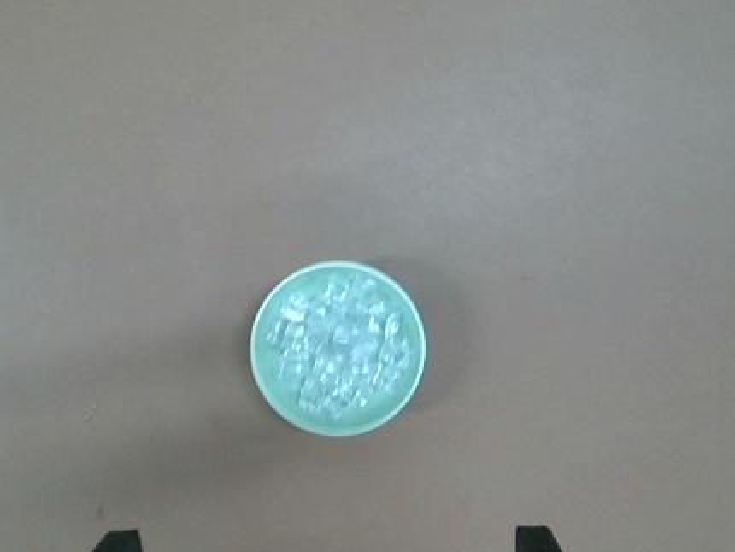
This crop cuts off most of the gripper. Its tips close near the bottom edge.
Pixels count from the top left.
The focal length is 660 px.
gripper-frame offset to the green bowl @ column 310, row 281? left: 3.5 centimetres, then up: 3.4 centimetres, then forward: 36.5 centimetres
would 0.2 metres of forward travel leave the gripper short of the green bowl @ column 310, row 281 yes
